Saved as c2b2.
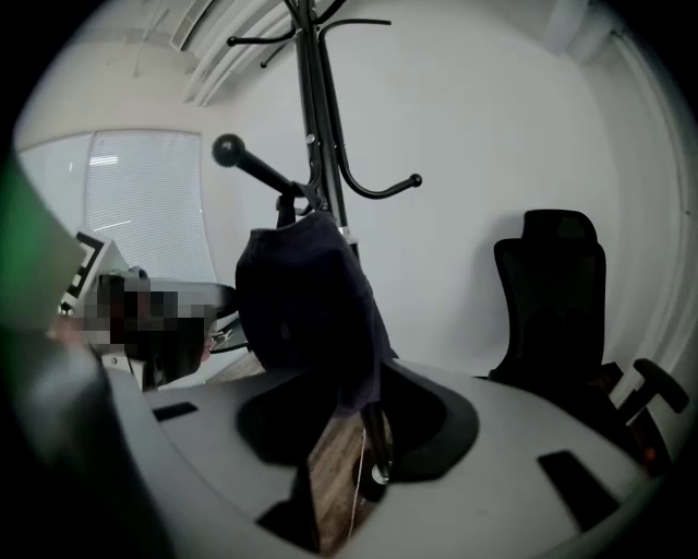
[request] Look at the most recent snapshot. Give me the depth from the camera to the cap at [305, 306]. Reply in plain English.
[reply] Estimated at 103 mm.
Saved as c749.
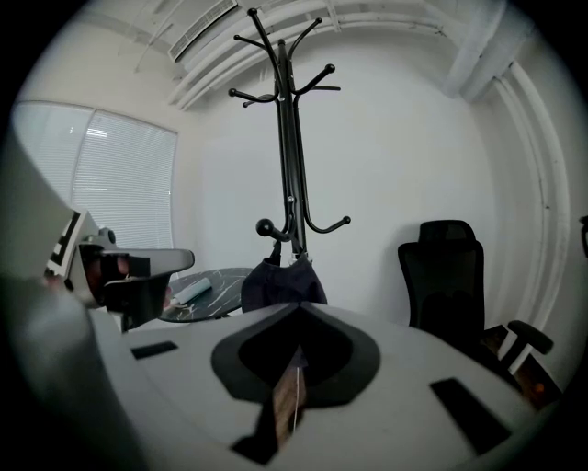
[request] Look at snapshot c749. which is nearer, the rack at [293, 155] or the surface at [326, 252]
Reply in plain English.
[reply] The rack at [293, 155] is closest.
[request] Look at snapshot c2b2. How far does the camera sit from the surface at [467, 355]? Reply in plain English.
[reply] Close to 784 mm.
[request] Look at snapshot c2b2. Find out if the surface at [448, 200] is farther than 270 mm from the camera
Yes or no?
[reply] Yes.
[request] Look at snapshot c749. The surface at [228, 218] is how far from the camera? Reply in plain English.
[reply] About 1117 mm.
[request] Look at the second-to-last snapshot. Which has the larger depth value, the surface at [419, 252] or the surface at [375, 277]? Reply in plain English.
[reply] I think the surface at [375, 277].
